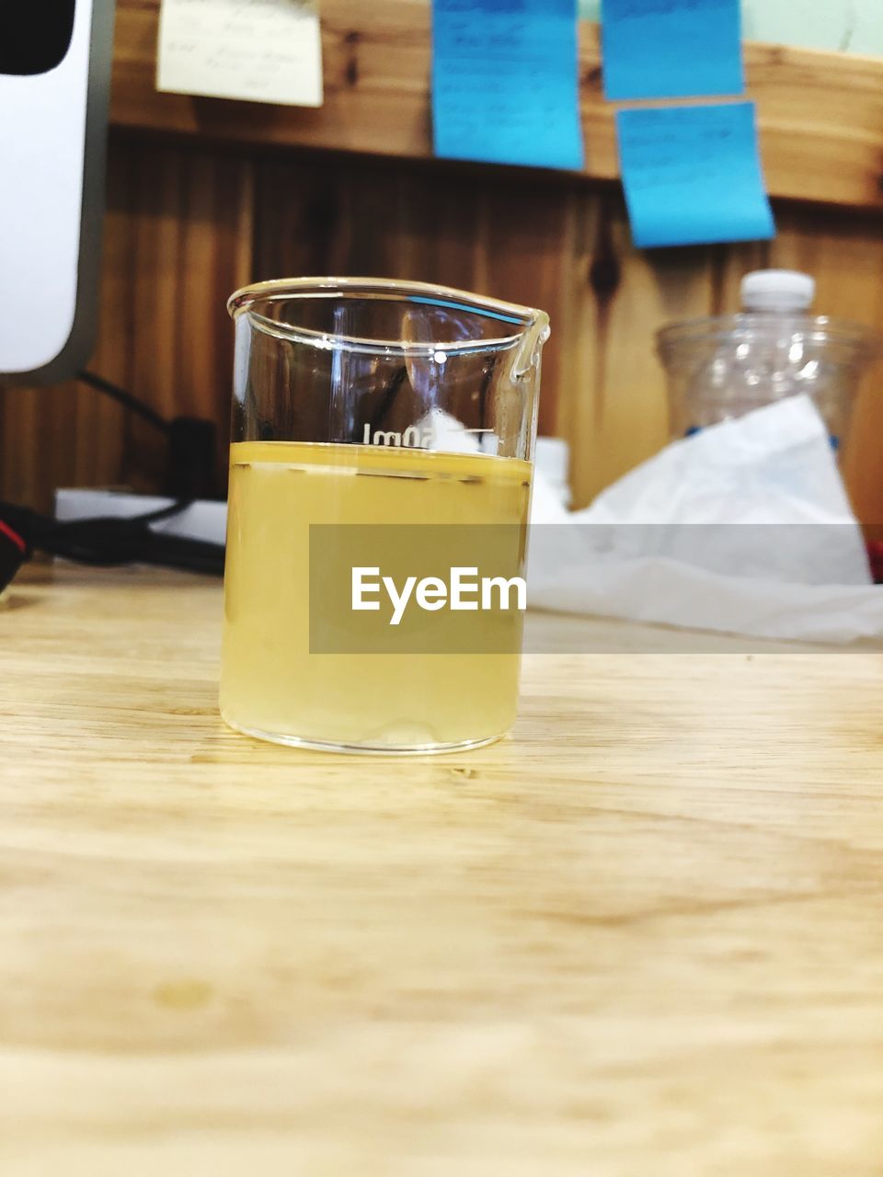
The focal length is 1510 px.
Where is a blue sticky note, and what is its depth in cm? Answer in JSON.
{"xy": [693, 175], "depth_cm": 76.2}
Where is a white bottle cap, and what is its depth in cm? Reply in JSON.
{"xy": [777, 291], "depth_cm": 70.6}
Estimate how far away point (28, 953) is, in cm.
30.3
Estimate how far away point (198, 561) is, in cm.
67.8
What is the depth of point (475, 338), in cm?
41.0
